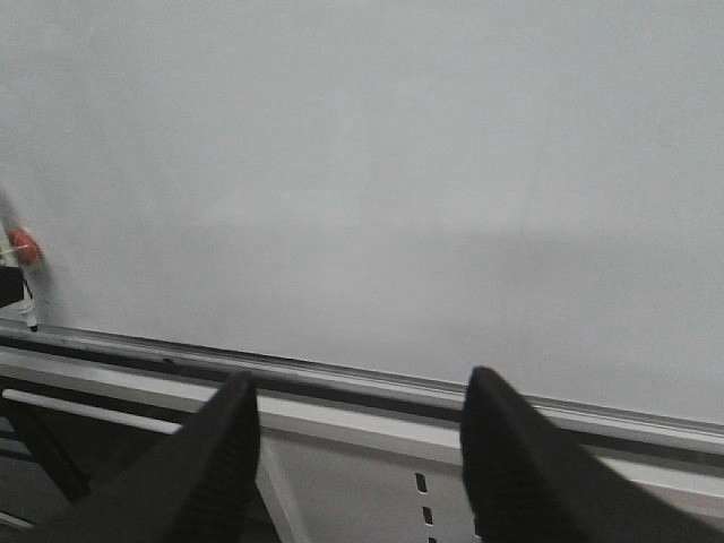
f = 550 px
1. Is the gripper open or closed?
It is open.
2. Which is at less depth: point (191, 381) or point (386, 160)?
point (386, 160)
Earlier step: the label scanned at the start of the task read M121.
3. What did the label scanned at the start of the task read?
M121
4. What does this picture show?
A large, plain pale grey surface fills most of the view, with metal rails and a frame along its lower edge, a small red and white item at the far left, and two dark, blurry gripper fingers in front.
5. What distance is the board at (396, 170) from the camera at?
~26.2 cm
